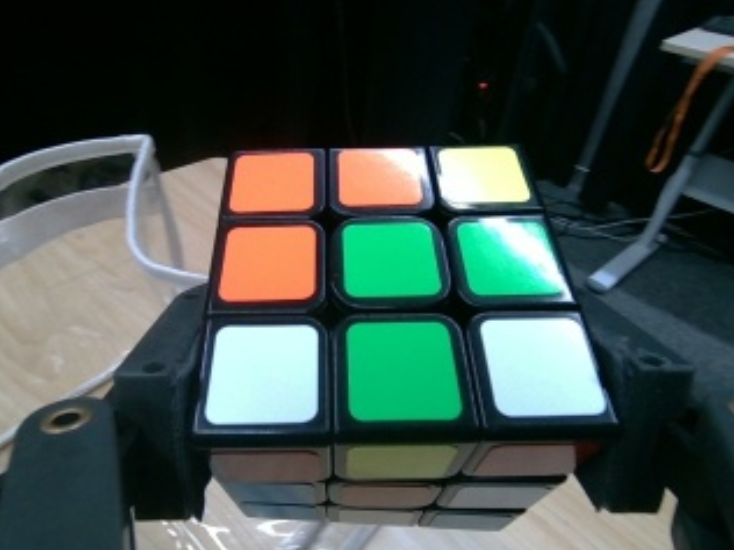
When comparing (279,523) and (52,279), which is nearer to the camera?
(279,523)

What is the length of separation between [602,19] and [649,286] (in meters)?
0.960

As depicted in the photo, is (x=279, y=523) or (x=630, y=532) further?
(x=630, y=532)

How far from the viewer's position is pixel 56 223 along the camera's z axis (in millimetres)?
303

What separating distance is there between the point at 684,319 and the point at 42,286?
67.40 inches

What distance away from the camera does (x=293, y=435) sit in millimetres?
64

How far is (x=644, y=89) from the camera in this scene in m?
1.780

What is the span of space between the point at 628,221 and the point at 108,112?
180.0 cm

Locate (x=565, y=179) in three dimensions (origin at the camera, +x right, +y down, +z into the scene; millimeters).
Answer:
(848, -409, 2222)

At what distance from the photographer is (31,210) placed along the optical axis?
11.07 inches

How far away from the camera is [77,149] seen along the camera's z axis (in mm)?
289

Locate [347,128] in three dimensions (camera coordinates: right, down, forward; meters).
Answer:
(-0.071, -0.507, 1.753)

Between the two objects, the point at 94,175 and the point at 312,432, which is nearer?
the point at 312,432

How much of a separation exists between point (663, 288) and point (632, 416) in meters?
1.889

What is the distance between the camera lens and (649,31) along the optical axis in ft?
5.647

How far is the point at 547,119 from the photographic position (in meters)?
2.103

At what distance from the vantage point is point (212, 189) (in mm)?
660

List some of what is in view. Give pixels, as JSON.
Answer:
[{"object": "cube", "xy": [393, 302]}]
